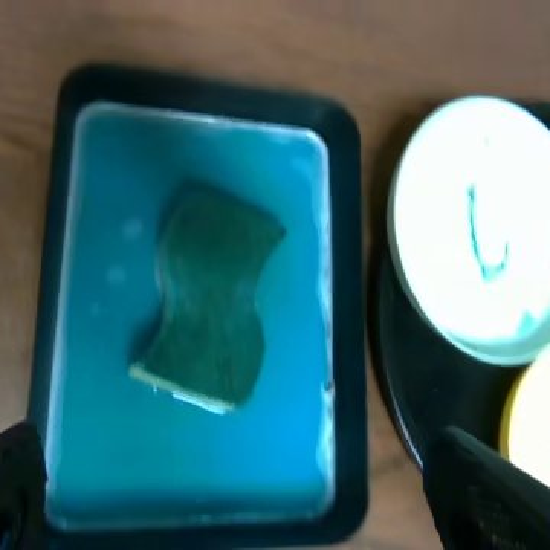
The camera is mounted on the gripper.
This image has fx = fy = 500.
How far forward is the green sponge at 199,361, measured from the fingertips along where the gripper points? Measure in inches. 6.3in
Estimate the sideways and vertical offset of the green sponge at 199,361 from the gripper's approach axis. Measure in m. left 0.021m / down 0.095m
